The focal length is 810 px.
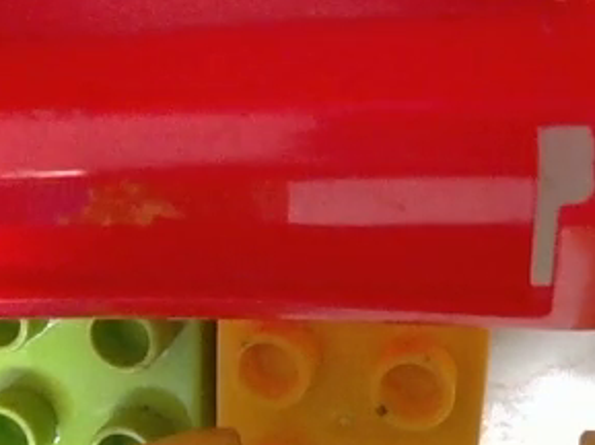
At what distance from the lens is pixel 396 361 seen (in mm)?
92

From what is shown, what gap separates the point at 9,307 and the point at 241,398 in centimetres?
3.2

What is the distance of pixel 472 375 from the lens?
0.307ft

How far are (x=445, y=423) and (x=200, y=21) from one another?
5.8 cm

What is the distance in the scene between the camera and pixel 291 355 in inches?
3.74

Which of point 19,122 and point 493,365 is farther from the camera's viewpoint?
point 493,365

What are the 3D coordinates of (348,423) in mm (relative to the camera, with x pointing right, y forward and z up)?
(6, 98, -24)

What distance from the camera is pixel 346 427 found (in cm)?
9.8

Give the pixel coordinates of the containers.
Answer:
(262, 159)

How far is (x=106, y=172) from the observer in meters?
0.069

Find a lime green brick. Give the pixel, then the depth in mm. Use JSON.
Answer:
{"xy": [77, 396], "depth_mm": 106}

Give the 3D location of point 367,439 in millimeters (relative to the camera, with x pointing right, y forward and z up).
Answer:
(9, 98, -26)

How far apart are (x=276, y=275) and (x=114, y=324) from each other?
0.039 m

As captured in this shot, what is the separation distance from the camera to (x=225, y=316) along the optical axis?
73 millimetres

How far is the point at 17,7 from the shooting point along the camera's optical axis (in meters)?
0.110

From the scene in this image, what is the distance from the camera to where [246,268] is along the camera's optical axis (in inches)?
2.71
